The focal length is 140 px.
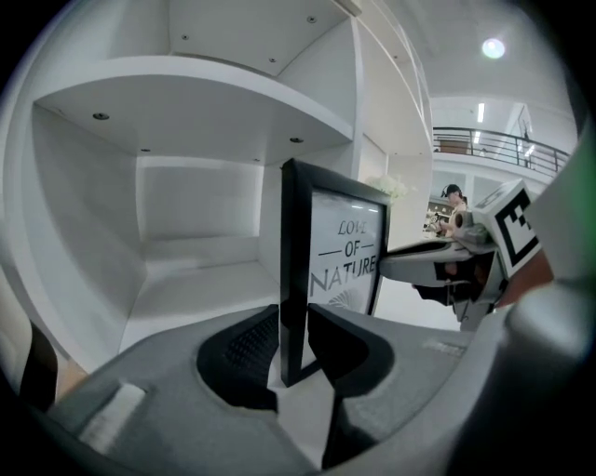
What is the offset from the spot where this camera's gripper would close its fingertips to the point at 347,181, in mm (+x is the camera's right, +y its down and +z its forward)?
(38, -102, 4)

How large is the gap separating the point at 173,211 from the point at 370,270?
354 mm

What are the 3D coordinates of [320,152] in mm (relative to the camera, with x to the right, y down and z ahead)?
(30, -101, 154)

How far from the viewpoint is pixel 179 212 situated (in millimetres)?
239

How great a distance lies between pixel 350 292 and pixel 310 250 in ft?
0.231

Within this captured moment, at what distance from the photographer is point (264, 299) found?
223 mm

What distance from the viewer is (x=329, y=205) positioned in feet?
0.369

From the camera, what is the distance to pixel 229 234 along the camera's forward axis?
0.311m

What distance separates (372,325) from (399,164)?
2.821 feet

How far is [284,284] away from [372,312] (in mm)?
139

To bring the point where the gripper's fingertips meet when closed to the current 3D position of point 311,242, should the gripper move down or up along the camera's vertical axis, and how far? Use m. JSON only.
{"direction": "up", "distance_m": 0.049}

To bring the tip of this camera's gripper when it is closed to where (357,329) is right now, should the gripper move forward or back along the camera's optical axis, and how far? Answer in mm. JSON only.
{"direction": "back", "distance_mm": 45}

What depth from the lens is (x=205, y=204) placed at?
0.875 feet

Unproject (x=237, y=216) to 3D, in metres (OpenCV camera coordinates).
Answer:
(-0.136, -0.048, 0.311)

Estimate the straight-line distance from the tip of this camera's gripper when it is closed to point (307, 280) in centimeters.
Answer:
2.1

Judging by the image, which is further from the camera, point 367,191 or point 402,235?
point 402,235

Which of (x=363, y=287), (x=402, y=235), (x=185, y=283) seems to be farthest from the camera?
(x=402, y=235)

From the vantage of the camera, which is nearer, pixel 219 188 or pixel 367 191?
pixel 367 191

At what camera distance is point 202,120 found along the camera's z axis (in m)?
0.091

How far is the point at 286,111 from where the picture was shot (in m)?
0.084

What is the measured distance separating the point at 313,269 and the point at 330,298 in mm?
38

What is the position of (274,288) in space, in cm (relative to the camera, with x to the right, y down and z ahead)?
(-4.0, 9.8, 25.3)

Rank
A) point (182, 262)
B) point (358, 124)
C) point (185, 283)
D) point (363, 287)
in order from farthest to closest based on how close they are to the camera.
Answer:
point (182, 262) > point (185, 283) > point (363, 287) > point (358, 124)

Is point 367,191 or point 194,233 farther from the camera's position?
point 194,233

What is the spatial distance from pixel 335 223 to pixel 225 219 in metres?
0.266

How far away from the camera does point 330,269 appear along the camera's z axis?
0.120 meters

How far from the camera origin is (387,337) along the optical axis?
54 mm
